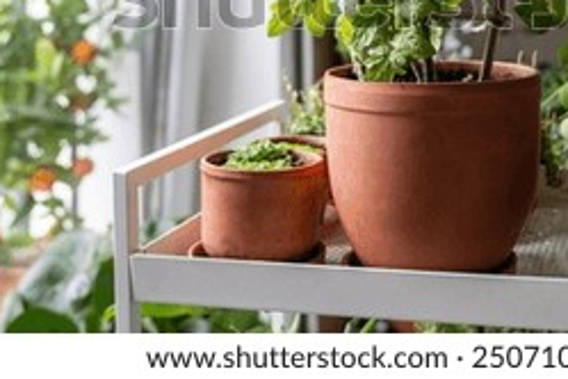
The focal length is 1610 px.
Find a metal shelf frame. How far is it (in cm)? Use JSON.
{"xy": [450, 286], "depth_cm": 128.5}
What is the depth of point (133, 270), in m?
1.340
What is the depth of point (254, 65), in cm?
261.3
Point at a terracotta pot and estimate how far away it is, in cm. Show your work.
Location: (434, 165)
Opposite edges: (331, 179), (537, 154)
Span in the image = √((537 − 331)² + (179 − 154)²) = 208 px
Actual span ≈ 16.6 cm
Distance = focal length × actual span / span in the image = 1610 × 16.6 / 208 = 128.5 cm
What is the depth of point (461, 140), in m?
1.280
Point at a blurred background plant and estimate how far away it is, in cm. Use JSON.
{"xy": [42, 71], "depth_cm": 217.0}
